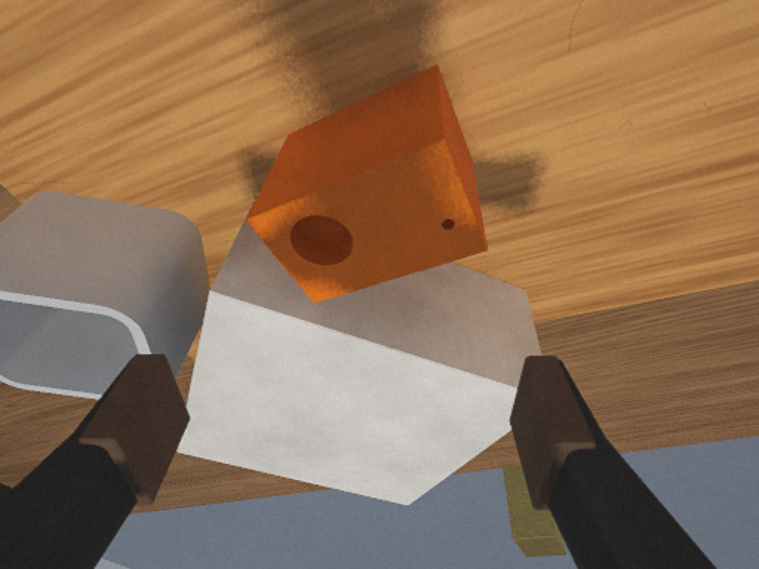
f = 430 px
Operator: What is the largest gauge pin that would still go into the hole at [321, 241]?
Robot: Approximately 25 mm.
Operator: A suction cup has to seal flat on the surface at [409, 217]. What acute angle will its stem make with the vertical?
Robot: Approximately 0°.
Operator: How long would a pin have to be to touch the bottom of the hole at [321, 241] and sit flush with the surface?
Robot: Approximately 15 mm.
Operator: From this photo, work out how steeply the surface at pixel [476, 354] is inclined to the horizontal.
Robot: Approximately 90°.
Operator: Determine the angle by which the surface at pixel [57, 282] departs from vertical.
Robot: Approximately 0°.
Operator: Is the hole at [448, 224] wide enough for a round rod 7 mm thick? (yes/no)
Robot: No.
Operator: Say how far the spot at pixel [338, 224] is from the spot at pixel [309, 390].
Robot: Approximately 96 mm.
